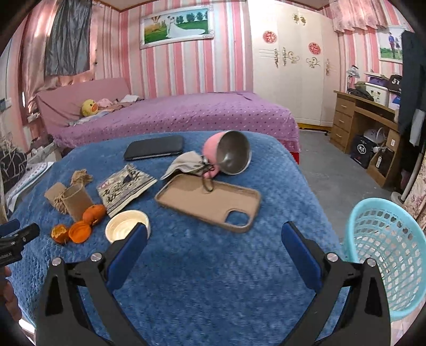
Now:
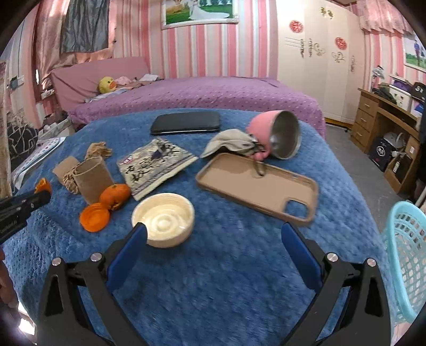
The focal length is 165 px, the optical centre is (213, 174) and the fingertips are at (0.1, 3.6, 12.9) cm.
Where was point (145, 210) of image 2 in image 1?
[115, 224]
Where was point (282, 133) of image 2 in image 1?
[234, 150]
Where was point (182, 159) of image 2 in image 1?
[145, 182]
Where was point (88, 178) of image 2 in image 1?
[73, 201]
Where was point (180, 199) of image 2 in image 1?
[140, 214]
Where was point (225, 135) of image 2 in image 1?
[181, 158]
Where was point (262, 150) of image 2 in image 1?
[211, 169]
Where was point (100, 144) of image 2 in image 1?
[82, 172]
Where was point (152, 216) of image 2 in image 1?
[121, 229]
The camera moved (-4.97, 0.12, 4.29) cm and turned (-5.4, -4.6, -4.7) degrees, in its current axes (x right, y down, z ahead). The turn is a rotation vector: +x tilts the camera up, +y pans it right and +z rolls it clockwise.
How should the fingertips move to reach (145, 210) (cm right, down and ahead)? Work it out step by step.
In image 1: (115, 224)
Lens distortion: too large to triangulate
Depth by eye ≈ 15.7 cm
Right of the camera ≈ -7.0 cm
Down from the camera ≈ 3.7 cm
From the fingertips = (right, down, depth) - fingertips = (-7.0, 3.7, 15.7) - (0.1, 3.6, 12.9) = (-7.1, 0.1, 2.8) cm
Would the fingertips close on that exact spot? no
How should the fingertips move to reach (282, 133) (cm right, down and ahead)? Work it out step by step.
In image 1: (234, 150)
Lens distortion: too large to triangulate
Depth by eye ≈ 26.2 cm
Right of the camera ≈ 11.9 cm
Down from the camera ≈ -7.2 cm
From the fingertips = (right, down, depth) - fingertips = (11.9, -7.2, 26.2) - (0.1, 3.6, 12.9) = (11.8, -10.8, 13.3) cm
Would the fingertips close on that exact spot? no
